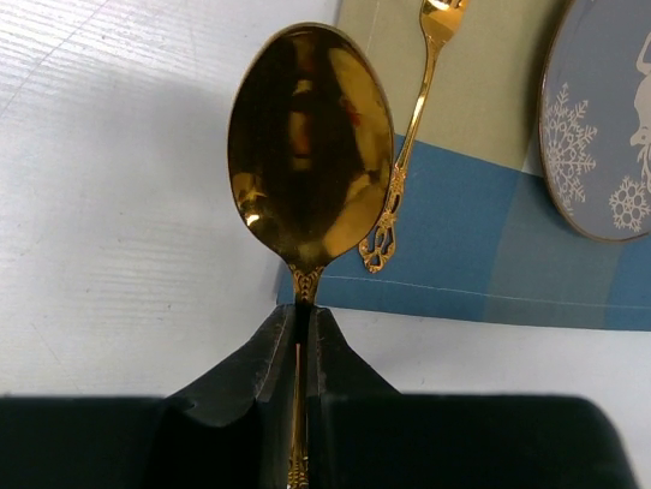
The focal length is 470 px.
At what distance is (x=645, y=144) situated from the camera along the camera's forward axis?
1.149ft

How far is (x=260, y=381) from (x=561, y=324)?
14.22 inches

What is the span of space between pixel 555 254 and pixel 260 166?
297 millimetres

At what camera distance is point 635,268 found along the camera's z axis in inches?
15.66

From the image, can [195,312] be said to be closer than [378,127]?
No

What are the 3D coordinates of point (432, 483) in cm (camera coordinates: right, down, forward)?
(0.7, 1.6, 3.0)

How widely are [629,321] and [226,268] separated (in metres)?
0.368

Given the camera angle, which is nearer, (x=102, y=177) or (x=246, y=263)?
(x=102, y=177)

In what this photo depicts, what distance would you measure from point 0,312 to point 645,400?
555mm

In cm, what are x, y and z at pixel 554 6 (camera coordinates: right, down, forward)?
(13.8, -14.4, 28.8)

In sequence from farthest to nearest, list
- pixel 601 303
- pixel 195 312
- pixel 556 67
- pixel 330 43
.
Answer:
1. pixel 601 303
2. pixel 556 67
3. pixel 195 312
4. pixel 330 43

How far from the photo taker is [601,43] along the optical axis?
0.304 metres

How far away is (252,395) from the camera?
0.251 feet

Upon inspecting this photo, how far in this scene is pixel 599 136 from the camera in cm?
32.9

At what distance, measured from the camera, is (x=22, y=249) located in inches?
8.49

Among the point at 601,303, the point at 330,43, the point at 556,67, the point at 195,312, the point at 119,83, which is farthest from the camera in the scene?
the point at 601,303

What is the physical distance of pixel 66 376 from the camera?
0.239m

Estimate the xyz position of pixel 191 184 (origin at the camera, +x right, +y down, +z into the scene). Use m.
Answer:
(-0.068, -0.030, 0.238)

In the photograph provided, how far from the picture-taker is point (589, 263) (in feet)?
1.221

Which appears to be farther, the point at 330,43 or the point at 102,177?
the point at 102,177

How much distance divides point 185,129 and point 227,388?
177 millimetres

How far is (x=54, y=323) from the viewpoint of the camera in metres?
0.230

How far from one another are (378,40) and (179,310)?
0.180 metres
